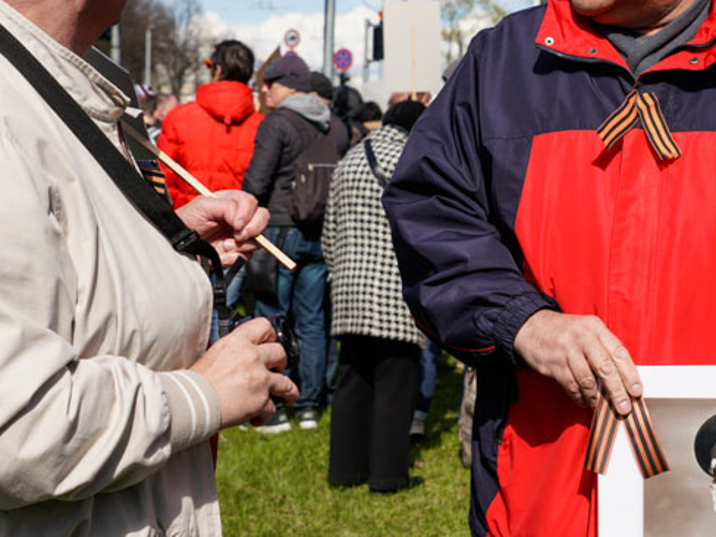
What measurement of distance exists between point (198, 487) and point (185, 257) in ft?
1.18

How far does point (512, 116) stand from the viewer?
2425 millimetres

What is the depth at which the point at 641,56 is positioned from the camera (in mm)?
2413

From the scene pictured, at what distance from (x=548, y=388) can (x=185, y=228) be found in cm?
68

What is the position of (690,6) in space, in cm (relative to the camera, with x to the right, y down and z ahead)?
(61, -48, 247)

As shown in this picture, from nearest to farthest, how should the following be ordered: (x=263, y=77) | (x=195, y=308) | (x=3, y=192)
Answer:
(x=3, y=192) → (x=195, y=308) → (x=263, y=77)

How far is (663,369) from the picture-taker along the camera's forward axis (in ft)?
6.77

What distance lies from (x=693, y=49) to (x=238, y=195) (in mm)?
835

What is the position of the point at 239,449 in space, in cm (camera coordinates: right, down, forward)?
(-69, 106, 806)

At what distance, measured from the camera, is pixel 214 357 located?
2090mm

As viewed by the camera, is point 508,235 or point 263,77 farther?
point 263,77

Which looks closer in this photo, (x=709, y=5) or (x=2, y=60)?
(x=2, y=60)

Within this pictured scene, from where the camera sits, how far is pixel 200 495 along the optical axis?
215 cm

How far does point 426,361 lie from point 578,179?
21.4 feet

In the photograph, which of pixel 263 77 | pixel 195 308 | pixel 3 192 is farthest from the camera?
pixel 263 77

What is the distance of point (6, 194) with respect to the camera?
5.91ft

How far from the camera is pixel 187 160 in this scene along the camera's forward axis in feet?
30.8

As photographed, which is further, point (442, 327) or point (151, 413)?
point (442, 327)

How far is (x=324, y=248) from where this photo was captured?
776 centimetres

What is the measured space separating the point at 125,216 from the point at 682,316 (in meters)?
0.92

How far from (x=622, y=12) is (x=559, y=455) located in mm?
807

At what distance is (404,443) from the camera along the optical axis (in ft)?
23.2

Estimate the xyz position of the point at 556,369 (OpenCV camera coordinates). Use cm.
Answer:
(32, 16, 216)
